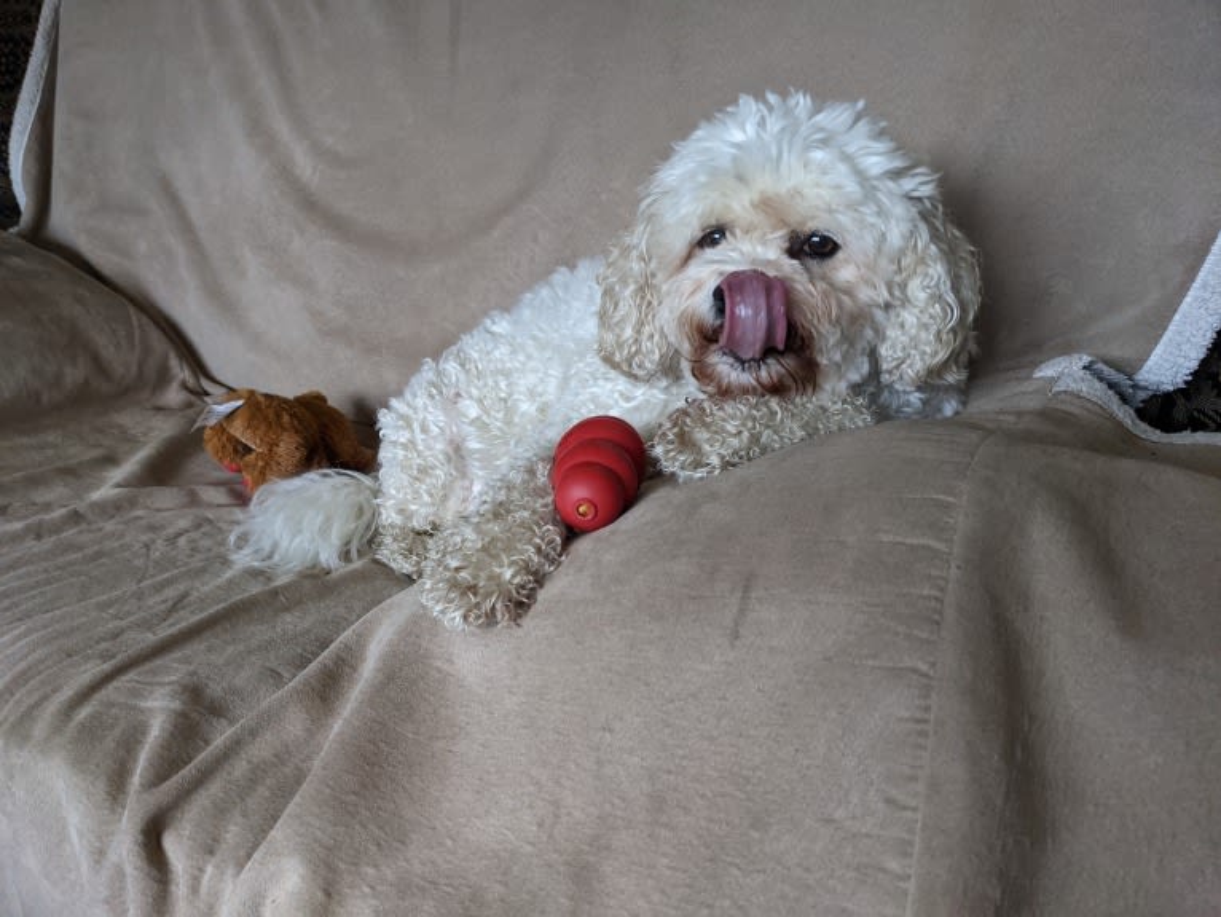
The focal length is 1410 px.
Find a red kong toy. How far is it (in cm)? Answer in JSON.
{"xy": [596, 471], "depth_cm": 84.8}
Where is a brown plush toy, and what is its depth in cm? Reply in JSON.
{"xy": [281, 436], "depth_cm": 114.6}
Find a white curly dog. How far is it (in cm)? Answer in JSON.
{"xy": [660, 348], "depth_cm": 96.8}
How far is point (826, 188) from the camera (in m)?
0.92
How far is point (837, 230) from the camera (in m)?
0.93
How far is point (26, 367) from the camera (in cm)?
120.8
